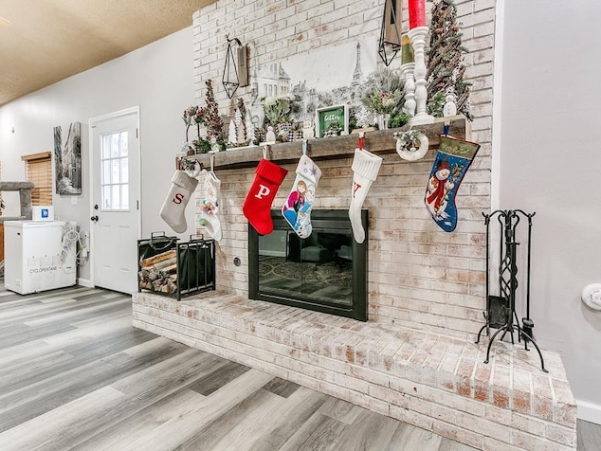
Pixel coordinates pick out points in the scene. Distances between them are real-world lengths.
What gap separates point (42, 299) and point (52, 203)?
1.84 metres

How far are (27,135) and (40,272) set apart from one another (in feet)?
8.31

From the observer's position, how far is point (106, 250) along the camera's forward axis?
14.0 ft

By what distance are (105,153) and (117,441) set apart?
3.63 m

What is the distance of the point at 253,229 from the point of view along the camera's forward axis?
266 cm

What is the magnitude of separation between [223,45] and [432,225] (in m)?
2.20

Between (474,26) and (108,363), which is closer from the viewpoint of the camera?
(474,26)

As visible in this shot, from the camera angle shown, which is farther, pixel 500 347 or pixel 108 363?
pixel 108 363

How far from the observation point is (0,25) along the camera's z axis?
3086 millimetres

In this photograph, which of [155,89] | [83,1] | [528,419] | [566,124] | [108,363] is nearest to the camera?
[528,419]

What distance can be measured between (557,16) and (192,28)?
9.23 ft

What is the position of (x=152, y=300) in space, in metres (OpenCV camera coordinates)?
(-1.17, 0.60, 2.81)

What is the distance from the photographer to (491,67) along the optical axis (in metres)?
1.82

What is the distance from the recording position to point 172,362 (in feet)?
7.49

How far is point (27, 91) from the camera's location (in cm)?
526

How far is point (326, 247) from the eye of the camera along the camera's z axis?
7.79 ft

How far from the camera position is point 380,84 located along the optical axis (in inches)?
83.7

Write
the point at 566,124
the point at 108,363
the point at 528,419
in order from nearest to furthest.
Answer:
the point at 528,419
the point at 566,124
the point at 108,363

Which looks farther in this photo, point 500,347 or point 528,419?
point 500,347

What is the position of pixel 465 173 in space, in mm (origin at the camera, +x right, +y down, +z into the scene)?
(867, -271, 1863)

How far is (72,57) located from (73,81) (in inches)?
25.6

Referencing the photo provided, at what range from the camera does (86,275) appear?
4.55m

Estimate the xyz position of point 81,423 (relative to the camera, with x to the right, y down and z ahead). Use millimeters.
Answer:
(-1007, 915, 1640)
